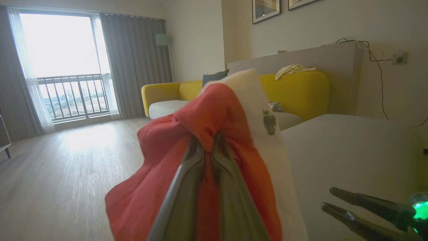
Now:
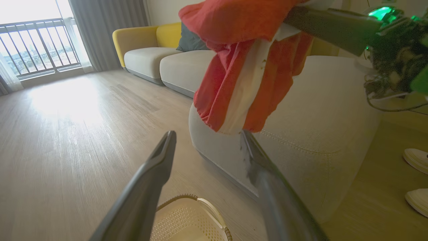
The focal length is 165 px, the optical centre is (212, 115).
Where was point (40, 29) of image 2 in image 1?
[80, 82]
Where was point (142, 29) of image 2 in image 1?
[167, 85]
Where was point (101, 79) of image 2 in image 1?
[125, 127]
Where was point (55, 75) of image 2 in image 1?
[85, 120]
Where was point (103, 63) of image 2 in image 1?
[129, 112]
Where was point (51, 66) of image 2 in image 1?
[84, 112]
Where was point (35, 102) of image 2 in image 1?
[63, 146]
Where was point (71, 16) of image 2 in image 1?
[109, 73]
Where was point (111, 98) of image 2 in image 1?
[133, 146]
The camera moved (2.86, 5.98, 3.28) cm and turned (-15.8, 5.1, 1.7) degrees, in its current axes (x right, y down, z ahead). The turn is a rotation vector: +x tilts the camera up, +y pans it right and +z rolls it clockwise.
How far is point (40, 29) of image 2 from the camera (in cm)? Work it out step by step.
Match in image 1: (80, 82)
Lens distortion: too large to triangulate
Depth by eye: about 235.1 cm
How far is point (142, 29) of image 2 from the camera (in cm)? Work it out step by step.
Match in image 1: (167, 85)
Lens distortion: small
Corrected for the turn = (167, 85) rotated by (15.8, -5.1, -1.7) degrees = (144, 34)
Disparity in y = 34 - 29 = 5 px, too small to triangulate
Depth by eye: about 247.2 cm
